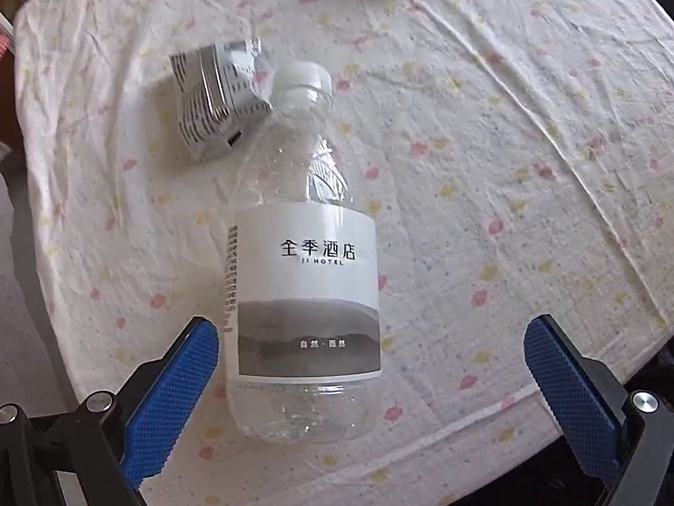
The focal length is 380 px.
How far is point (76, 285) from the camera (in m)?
0.182
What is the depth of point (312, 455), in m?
0.164
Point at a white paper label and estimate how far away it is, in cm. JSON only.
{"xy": [303, 297], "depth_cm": 13.1}
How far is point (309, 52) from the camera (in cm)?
22.6
